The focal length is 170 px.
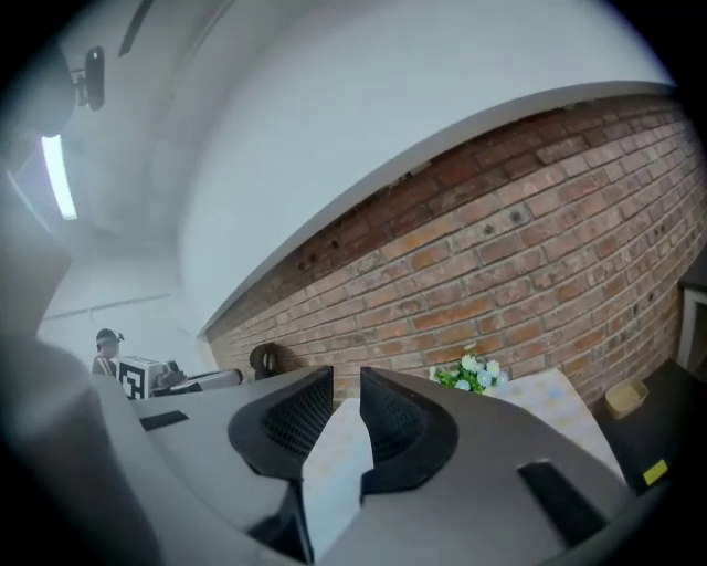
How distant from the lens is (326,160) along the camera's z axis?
398mm

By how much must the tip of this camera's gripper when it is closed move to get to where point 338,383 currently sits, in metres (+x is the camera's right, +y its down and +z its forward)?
(-0.055, 0.386, 0.560)

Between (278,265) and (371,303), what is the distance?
49.4 cm

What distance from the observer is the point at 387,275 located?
511mm

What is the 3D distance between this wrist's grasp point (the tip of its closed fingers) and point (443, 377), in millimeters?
406

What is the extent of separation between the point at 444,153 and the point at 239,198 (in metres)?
0.838

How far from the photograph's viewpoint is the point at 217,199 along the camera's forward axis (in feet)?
2.580

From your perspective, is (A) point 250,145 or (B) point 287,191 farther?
(A) point 250,145

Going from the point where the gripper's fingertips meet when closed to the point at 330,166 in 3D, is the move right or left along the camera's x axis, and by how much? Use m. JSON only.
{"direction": "left", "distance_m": 0.052}

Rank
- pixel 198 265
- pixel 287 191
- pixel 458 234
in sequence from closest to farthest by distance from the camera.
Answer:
pixel 458 234
pixel 287 191
pixel 198 265

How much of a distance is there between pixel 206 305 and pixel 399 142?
5.457 ft

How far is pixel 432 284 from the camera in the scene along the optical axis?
0.446 metres

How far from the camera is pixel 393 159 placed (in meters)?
0.324

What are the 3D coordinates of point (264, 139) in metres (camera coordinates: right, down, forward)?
(-0.368, -0.598, 0.518)

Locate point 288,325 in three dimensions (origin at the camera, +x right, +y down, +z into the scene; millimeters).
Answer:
(-318, 211, 785)

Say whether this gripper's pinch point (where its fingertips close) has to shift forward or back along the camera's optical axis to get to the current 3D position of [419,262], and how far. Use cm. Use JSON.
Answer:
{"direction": "forward", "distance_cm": 35.1}

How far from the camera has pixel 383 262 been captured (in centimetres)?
51.1

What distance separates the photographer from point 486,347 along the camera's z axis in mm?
380

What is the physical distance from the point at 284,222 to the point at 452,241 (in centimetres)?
50.9

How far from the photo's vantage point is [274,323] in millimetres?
847

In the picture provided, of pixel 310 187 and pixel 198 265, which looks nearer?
pixel 310 187

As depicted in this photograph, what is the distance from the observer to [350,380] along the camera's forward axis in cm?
63.3

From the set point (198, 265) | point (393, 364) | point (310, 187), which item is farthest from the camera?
point (198, 265)

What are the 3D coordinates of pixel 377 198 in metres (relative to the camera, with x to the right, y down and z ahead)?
(0.077, -0.267, 0.488)

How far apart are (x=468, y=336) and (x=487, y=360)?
99 mm

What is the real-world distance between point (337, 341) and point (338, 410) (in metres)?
0.304

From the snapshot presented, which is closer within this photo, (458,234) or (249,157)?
(458,234)
